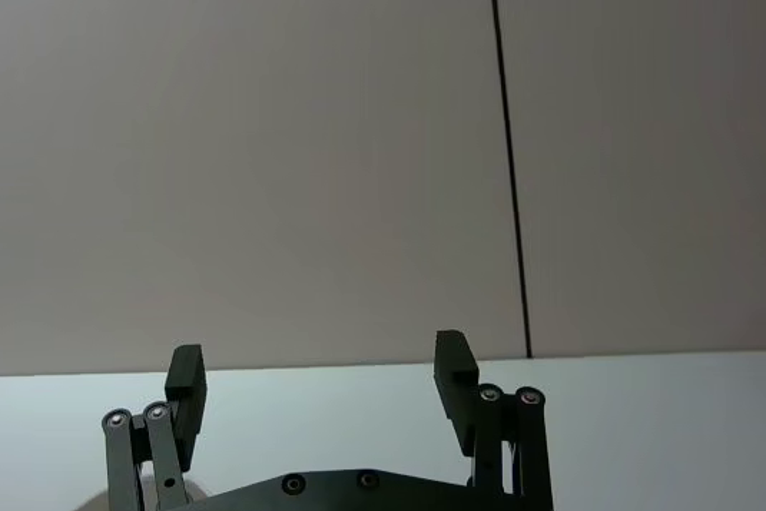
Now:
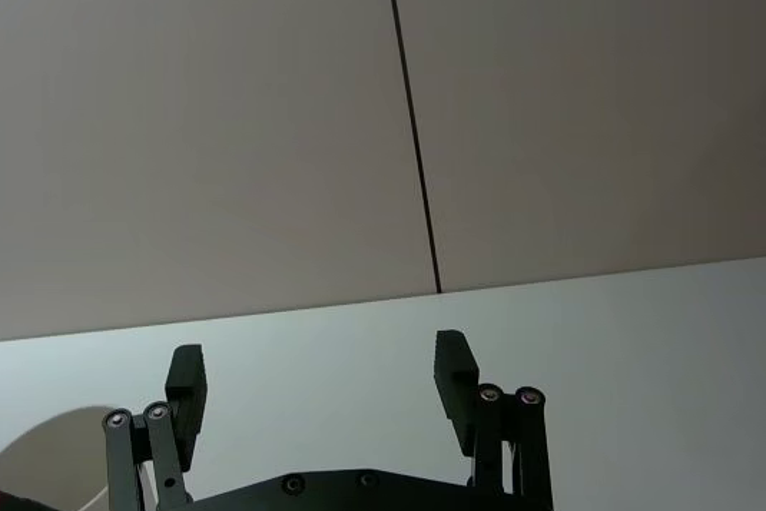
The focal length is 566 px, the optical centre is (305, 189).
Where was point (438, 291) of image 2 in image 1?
[528, 356]
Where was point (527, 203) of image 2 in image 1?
[636, 264]
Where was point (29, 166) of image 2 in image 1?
[101, 194]
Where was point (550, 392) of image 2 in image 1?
[674, 489]
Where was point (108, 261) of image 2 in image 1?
[172, 296]
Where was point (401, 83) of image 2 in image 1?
[501, 126]
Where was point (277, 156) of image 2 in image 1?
[359, 197]
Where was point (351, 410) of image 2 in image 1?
hidden
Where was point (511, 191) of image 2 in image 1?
[619, 249]
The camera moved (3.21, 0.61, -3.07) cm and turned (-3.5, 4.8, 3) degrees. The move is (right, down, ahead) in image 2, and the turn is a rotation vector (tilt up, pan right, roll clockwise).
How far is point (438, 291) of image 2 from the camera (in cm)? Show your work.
In image 1: (528, 356)
Lens distortion: small
Without the rotation = (528, 356) rotated by (3.5, -4.8, -3) degrees = (479, 305)
Disparity in x = 479 − 438 = 41 px
Pixels from centre = 479 − 305 = 174 px
Depth = (focal length × move right − pixels from centre × move ahead) / disparity = (566 × 3.21 − 174 × (-3.07)) / 41 = (1816.86 − (-534.18)) / 41 = 2351.04 / 41 = 57.3 cm
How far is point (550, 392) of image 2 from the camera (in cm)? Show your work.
In image 1: (674, 489)
Lens distortion: small
Without the rotation = (674, 489) rotated by (3.5, -4.8, -3) degrees = (614, 416)
Disparity in x = 614 − 550 = 64 px
Pixels from centre = 614 − 305 = 309 px
Depth = (focal length × move right − pixels from centre × move ahead) / disparity = (566 × 3.21 − 309 × (-3.07)) / 64 = (1816.86 − (-948.63)) / 64 = 2765.49 / 64 = 43.2 cm
